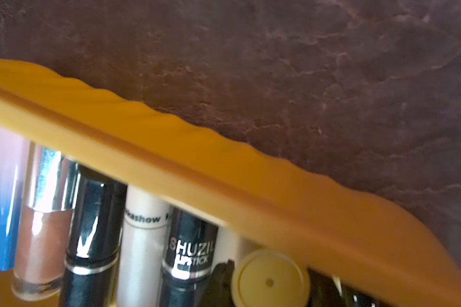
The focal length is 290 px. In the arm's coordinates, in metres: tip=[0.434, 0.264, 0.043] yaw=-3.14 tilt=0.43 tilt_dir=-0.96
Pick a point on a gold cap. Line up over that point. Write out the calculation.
Gold cap: at (269, 284)
Spot straight below the gripper: (270, 281)
Gap right in the picture ≈ 0.005 m
Gap up in the picture ≈ 0.013 m
Picture right, in the arm's axes = (cos(yaw), sin(yaw)) = (cos(-3.14), sin(-3.14)) = (-1.000, -0.002)
Picture up, in the arm's axes = (-sin(yaw), cos(yaw)) = (0.002, -1.000)
Move = gap right * picture right + gap up * picture up = 0.005 * (-1.000, -0.002) + 0.013 * (0.002, -1.000) = (-0.005, -0.013) m
New position = tip + move = (0.434, 0.264) + (-0.005, -0.013) = (0.429, 0.251) m
Length of the move = sqrt((-0.005)^2 + (-0.013)^2) = 0.014 m
Already lined up (within 0.02 m)? 0.014 < 0.02, so yes
